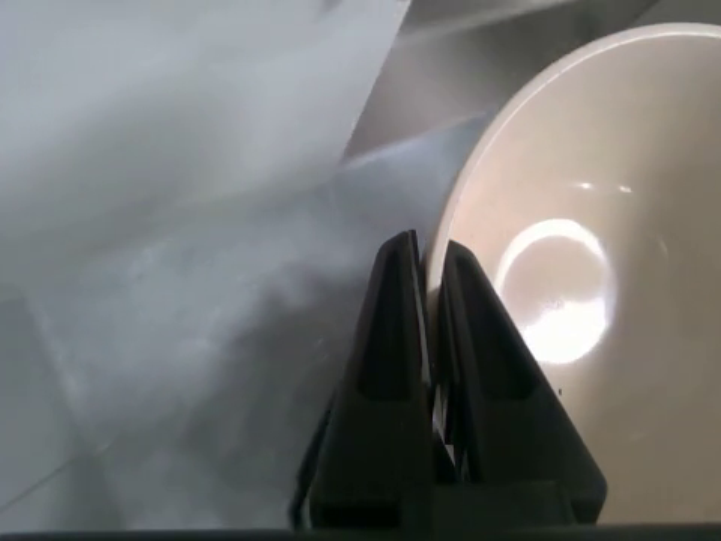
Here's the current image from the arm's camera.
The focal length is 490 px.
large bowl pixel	[661, 271]
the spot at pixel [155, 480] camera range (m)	0.685
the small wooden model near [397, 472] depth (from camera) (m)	not visible
